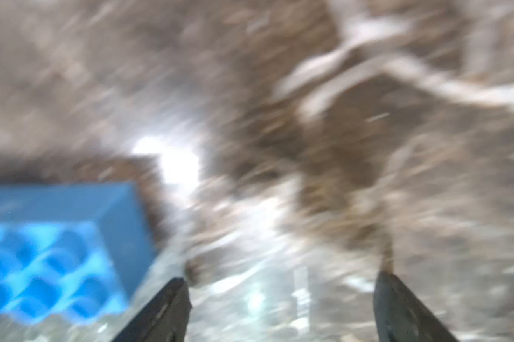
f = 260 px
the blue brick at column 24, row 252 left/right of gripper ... Left.
